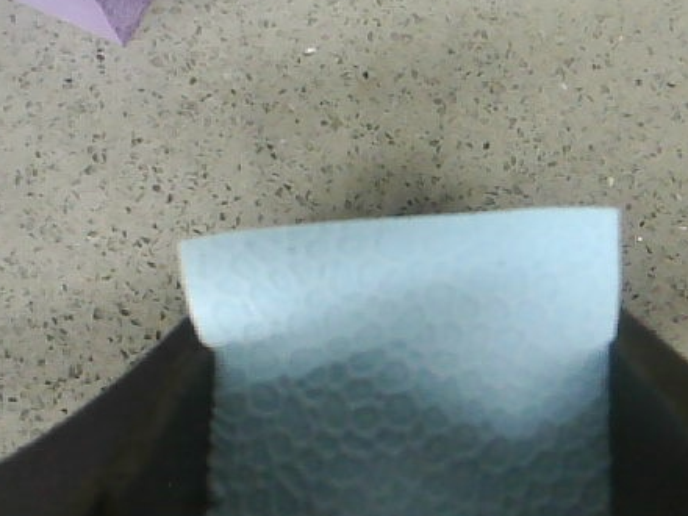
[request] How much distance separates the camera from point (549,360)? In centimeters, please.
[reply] approx. 10.1 centimeters
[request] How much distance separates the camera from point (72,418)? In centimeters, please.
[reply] approx. 8.8 centimeters
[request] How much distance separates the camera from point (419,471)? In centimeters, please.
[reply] approx. 10.2 centimeters
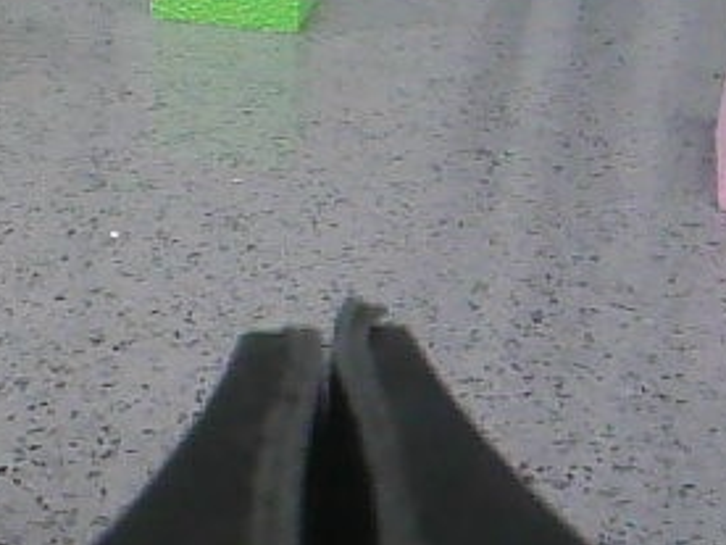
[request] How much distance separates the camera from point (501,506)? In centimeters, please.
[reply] approx. 8.8 centimeters
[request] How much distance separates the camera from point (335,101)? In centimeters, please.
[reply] approx. 44.1 centimeters
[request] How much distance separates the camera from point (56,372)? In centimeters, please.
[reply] approx. 28.4 centimeters
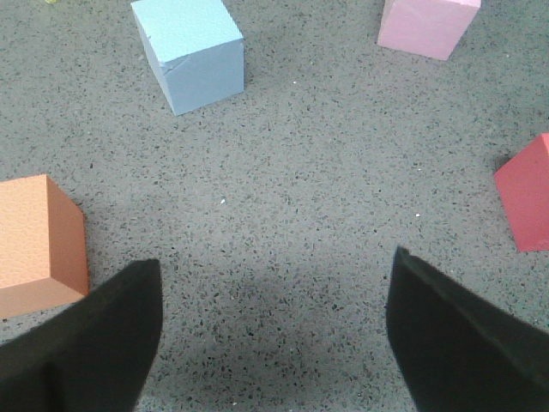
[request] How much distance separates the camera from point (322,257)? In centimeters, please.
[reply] approx. 28.9 centimeters
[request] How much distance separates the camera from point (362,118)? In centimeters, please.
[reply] approx. 34.1 centimeters
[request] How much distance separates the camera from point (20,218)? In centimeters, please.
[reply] approx. 22.5 centimeters
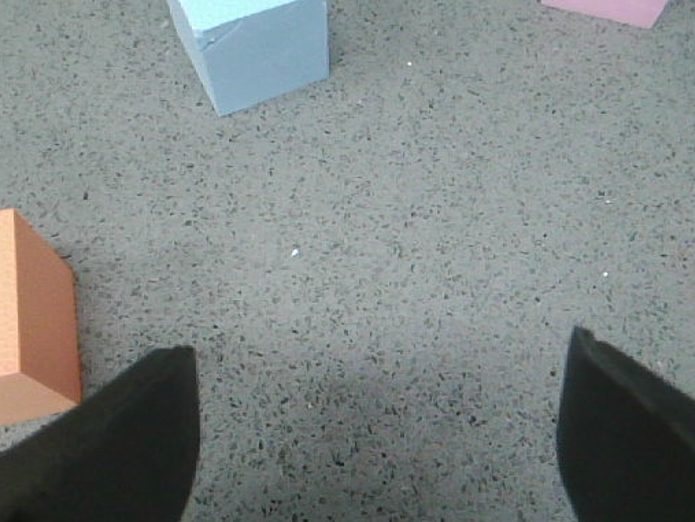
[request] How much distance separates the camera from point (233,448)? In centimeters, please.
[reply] approx. 27.2 centimeters
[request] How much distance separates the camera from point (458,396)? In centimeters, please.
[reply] approx. 28.1 centimeters
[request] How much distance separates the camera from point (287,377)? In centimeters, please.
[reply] approx. 28.3 centimeters
